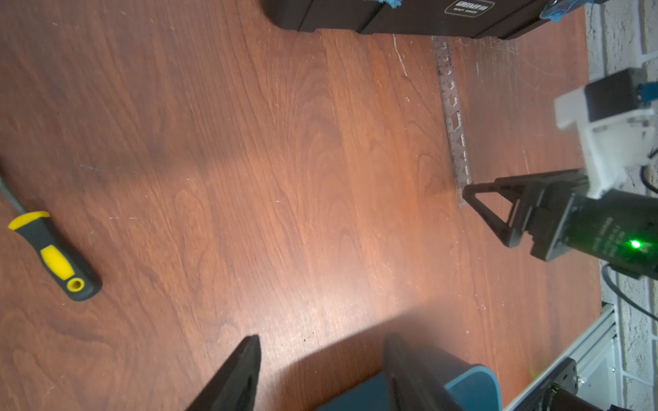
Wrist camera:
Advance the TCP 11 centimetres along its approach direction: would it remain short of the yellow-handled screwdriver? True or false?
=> False.
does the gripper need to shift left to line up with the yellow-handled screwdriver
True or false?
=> True.
